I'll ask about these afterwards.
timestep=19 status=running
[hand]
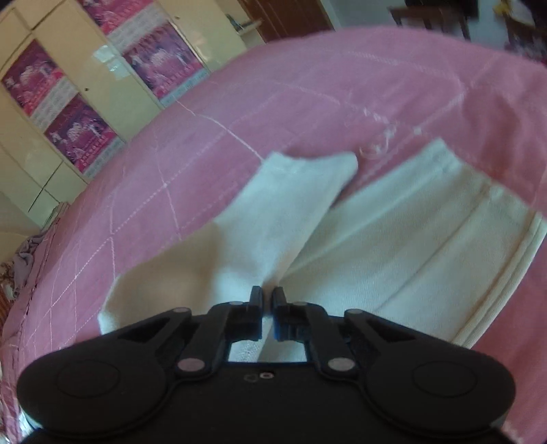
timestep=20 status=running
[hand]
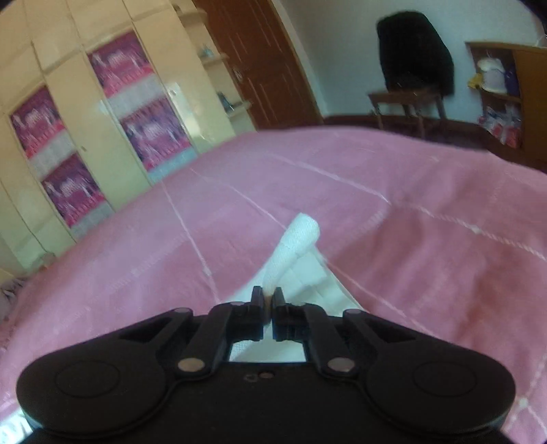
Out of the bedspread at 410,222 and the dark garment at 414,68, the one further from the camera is the dark garment.
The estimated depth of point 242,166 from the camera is 69.8cm.
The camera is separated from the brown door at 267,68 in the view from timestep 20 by 225.4cm.
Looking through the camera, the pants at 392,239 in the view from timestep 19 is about 16.6cm away.
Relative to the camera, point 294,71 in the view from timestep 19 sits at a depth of 46.2cm.
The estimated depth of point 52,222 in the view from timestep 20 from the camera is 140.6cm.
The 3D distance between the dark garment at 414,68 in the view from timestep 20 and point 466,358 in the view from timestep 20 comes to 202.6cm.
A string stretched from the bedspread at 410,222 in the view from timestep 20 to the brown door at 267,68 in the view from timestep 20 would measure 259.9cm.
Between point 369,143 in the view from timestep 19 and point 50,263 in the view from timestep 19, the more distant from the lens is point 50,263 in the view from timestep 19.
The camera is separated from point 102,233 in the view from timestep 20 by 90.9cm.
